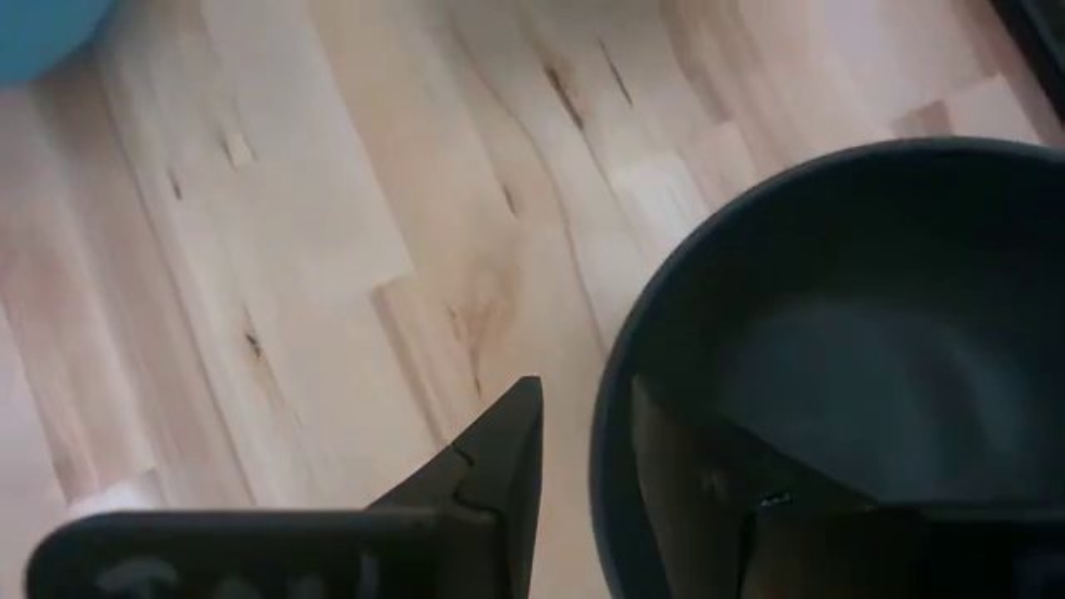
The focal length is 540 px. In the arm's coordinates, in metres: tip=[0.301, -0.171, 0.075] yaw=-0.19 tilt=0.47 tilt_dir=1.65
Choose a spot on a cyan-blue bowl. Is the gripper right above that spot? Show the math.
Cyan-blue bowl: pixel (45, 25)
Going straight down, the gripper lands at: (594, 375)
Gap right in the picture: about -0.204 m
Gap up in the picture: about 0.130 m
Picture right, in the arm's axes = (cos(yaw), sin(yaw)) = (cos(-0.19), sin(-0.19)) = (0.982, -0.189)
Picture up, in the arm's axes = (-sin(yaw), cos(yaw)) = (0.189, 0.982)
Move = gap right * picture right + gap up * picture up = -0.204 * (0.982, -0.189) + 0.130 * (0.189, 0.982) = (-0.176, 0.166) m
Target = tip + move = (0.301, -0.171) + (-0.176, 0.166) = (0.125, -0.005) m
Length of the move = sqrt((-0.176)^2 + 0.166^2) = 0.242 m
Lined up (within 0.02 m)? 0.242 >= 0.02, so no
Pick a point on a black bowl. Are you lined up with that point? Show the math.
Black bowl: pixel (844, 321)
Going straight down, the gripper lands at: (594, 375)
Gap right in the picture: about 0.076 m
Gap up in the picture: about 0.018 m
Picture right, in the arm's axes = (cos(yaw), sin(yaw)) = (cos(-0.19), sin(-0.19)) = (0.982, -0.189)
Picture up, in the arm's axes = (-sin(yaw), cos(yaw)) = (0.189, 0.982)
Move = gap right * picture right + gap up * picture up = 0.076 * (0.982, -0.189) + 0.018 * (0.189, 0.982) = (0.078, 0.003) m
Target = tip + move = (0.301, -0.171) + (0.078, 0.003) = (0.379, -0.168) m
Length of the move = sqrt(0.078^2 + 0.003^2) = 0.078 m
Lined up (within 0.02 m)? 0.078 >= 0.02, so no
